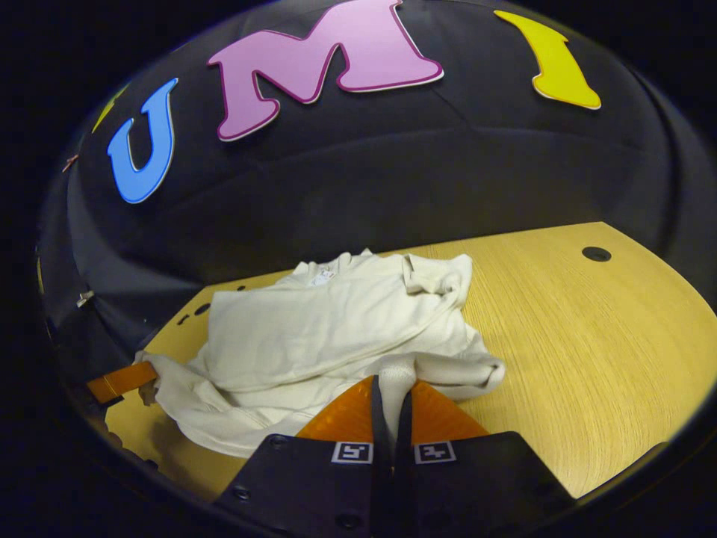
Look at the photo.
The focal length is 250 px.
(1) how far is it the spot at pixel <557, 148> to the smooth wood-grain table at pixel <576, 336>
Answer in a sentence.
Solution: Measured point to point, the spot at pixel <557, 148> and the smooth wood-grain table at pixel <576, 336> are 0.361 metres apart.
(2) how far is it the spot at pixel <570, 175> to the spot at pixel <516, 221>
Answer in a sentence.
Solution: Measured point to point, the spot at pixel <570, 175> and the spot at pixel <516, 221> are 0.170 metres apart.
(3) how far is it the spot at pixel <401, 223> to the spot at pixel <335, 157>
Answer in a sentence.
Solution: Measured point to point, the spot at pixel <401, 223> and the spot at pixel <335, 157> are 0.182 metres apart.
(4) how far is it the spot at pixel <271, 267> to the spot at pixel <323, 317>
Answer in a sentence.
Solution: Measured point to point, the spot at pixel <271, 267> and the spot at pixel <323, 317> are 0.297 metres apart.
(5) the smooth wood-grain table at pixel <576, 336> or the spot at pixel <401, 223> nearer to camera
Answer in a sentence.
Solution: Between the spot at pixel <401, 223> and the smooth wood-grain table at pixel <576, 336>, the nearer to the camera turns out to be the smooth wood-grain table at pixel <576, 336>.
